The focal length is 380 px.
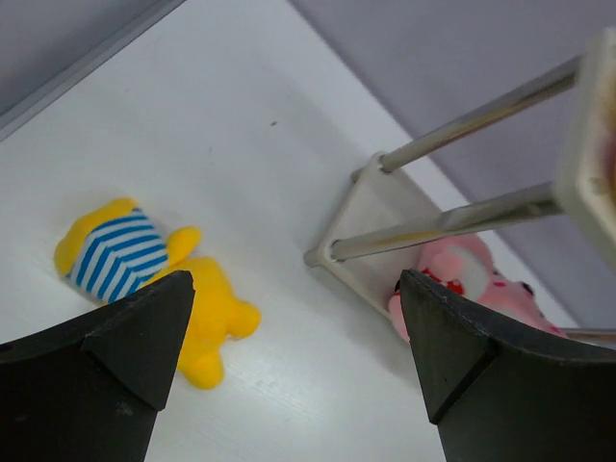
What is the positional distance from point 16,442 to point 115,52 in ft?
1.628

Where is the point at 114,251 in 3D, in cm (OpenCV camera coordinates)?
(-17.7, 1.4, 33.6)

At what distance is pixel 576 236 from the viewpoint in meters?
0.690

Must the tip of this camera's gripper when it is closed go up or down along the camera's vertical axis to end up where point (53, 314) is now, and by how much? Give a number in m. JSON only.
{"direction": "down", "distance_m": 0.060}

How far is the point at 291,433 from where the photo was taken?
0.466 m

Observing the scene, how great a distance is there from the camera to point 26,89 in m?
0.389

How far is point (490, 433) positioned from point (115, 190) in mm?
432

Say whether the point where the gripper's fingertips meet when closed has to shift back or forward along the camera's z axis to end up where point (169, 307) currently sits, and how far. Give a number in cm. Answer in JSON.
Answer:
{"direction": "back", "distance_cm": 2.3}

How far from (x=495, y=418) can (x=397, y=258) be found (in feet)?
1.503

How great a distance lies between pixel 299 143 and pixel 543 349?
0.516 metres

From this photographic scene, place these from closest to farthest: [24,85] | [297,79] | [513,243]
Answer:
[24,85]
[297,79]
[513,243]

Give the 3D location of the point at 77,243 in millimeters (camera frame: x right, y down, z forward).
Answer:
(-208, 6, 333)

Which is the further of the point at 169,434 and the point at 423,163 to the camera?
the point at 423,163

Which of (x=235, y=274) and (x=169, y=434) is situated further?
(x=235, y=274)

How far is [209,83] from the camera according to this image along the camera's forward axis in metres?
0.500

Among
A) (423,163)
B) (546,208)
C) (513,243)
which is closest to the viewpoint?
(546,208)

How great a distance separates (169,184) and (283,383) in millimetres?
282

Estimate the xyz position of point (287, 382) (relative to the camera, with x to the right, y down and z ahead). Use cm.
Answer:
(-3.0, 18.5, 47.7)

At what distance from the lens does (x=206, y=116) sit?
1.603ft

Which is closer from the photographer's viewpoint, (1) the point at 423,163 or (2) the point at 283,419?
(2) the point at 283,419

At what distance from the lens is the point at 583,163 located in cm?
23.7

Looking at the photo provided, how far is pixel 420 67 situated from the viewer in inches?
22.95

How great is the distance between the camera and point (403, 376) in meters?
0.577

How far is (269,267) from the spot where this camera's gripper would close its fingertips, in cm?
34.9

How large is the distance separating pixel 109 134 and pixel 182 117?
89 millimetres

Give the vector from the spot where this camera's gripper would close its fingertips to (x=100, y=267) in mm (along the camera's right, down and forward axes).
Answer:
(-181, 11, 183)

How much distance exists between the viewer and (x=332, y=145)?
589 mm
